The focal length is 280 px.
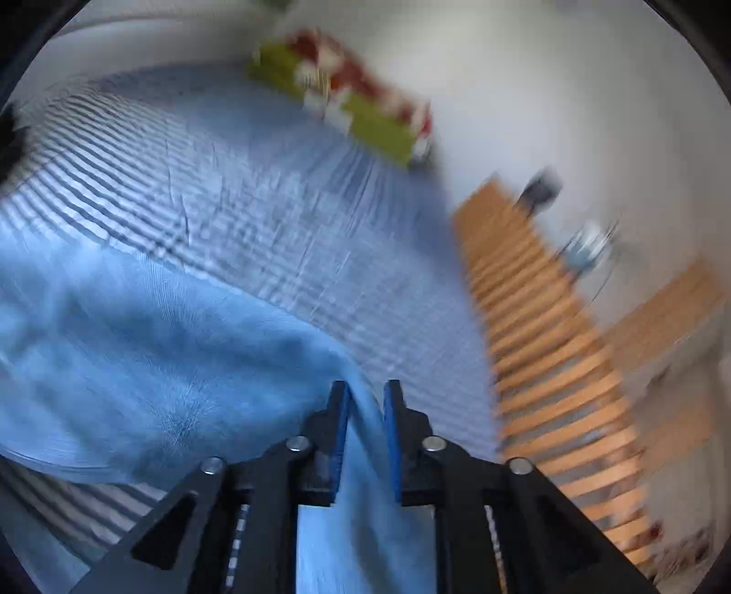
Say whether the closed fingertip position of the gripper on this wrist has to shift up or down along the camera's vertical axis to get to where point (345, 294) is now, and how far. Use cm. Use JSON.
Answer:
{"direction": "up", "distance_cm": 6.4}

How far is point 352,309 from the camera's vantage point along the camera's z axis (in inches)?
15.69

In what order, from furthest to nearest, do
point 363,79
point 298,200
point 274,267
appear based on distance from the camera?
1. point 363,79
2. point 298,200
3. point 274,267

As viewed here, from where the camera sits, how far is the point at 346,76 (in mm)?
808

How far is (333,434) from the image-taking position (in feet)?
0.252

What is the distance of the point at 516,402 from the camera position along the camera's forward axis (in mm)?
497

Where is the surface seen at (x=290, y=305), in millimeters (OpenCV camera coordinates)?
(-92, -9, 331)

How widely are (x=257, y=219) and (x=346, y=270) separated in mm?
159

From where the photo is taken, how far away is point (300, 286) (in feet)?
1.180

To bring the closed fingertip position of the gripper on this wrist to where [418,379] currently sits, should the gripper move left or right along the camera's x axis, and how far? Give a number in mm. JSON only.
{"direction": "right", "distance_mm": 76}

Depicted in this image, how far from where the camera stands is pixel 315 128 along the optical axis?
0.759 meters

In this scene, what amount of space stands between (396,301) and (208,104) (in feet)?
2.202

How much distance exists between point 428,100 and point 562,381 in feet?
4.836

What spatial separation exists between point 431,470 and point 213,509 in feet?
0.181

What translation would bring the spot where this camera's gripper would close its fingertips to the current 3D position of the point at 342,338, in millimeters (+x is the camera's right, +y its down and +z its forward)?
(-31, -4, 228)

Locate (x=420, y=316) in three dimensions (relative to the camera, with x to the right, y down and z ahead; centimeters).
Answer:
(9.7, 0.6, 50.6)

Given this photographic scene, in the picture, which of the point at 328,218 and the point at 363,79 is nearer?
the point at 328,218

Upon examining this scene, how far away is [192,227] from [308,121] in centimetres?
71.3

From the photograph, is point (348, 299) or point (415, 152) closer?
point (348, 299)

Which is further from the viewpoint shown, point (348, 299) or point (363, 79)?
point (363, 79)

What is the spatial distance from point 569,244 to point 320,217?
697mm

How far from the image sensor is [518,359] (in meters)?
0.544

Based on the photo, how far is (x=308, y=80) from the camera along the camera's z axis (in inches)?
31.35

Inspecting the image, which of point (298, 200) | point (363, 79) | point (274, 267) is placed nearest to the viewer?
point (274, 267)

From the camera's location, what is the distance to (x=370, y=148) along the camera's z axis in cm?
95.1

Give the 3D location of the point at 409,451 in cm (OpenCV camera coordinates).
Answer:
(1.2, 3.9, 7.1)

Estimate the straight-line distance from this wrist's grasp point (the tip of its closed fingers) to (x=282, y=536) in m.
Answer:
0.091
